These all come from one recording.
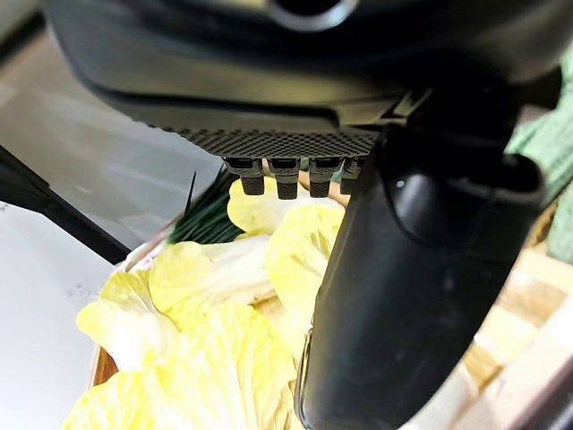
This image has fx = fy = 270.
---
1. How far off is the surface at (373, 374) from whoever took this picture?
3 inches
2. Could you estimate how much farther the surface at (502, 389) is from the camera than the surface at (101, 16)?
3 inches
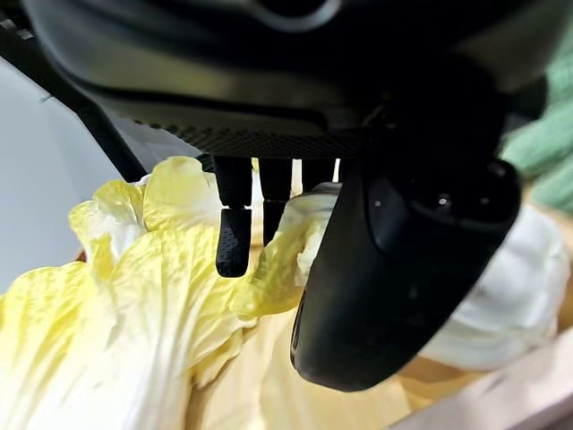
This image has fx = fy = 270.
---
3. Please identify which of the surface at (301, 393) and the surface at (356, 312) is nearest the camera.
The surface at (356, 312)
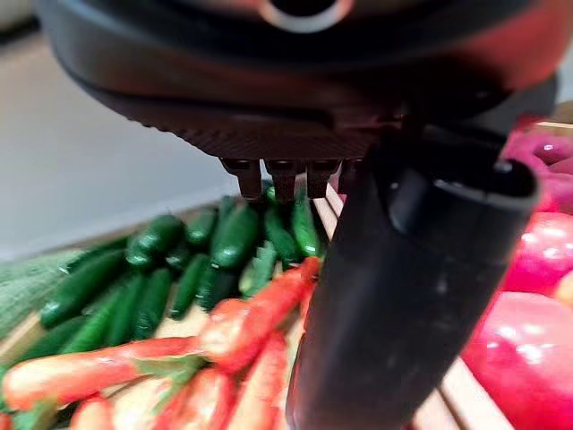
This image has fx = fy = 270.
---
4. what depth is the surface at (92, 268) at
14 inches
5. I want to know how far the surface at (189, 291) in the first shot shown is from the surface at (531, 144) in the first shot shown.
14 inches
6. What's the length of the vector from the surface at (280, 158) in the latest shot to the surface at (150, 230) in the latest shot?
14 inches
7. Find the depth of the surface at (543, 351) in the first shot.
5 inches
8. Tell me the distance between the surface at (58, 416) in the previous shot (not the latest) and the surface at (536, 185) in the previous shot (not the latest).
12 inches
